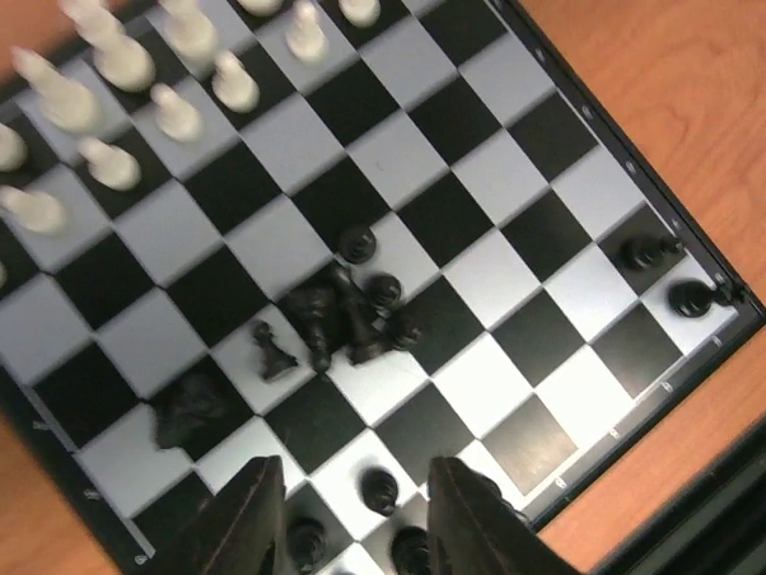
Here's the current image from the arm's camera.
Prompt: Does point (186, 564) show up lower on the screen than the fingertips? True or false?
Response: true

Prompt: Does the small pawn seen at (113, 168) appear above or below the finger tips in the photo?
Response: above

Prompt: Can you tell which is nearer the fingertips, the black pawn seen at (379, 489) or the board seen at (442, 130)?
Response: the black pawn

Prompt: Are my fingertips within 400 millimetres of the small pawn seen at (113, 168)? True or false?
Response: true

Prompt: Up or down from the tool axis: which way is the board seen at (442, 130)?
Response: up

